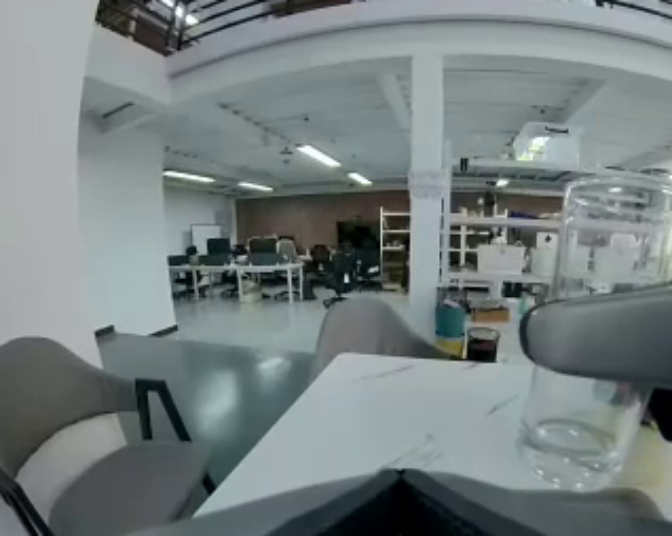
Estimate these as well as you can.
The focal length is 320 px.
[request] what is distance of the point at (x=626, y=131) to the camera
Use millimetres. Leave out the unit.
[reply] 3076
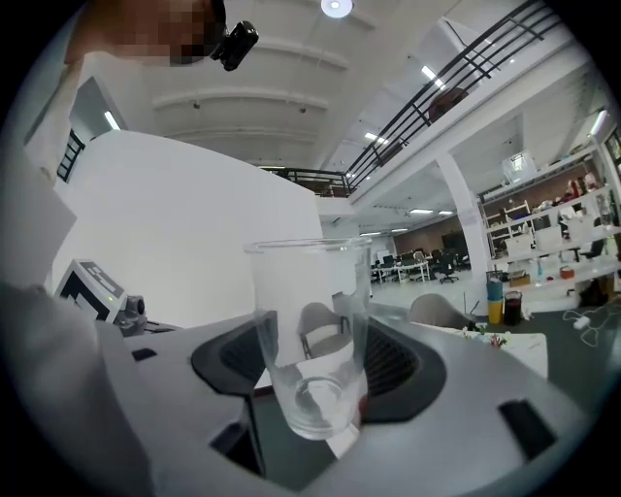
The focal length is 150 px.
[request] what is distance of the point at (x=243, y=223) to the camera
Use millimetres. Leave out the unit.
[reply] 1269
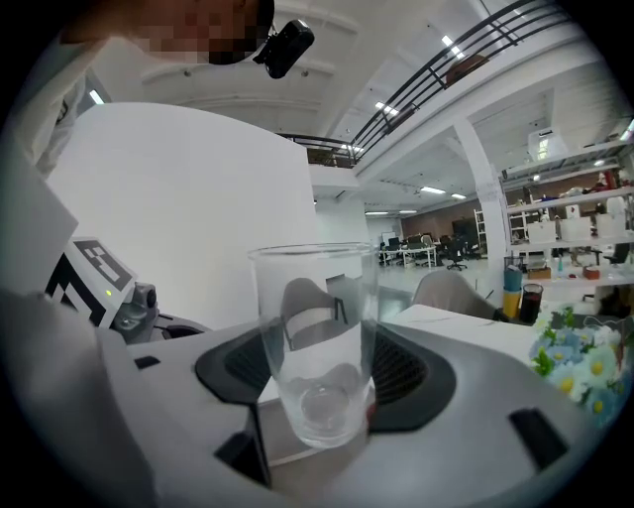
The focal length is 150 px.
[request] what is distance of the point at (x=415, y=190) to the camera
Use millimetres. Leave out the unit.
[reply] 4003
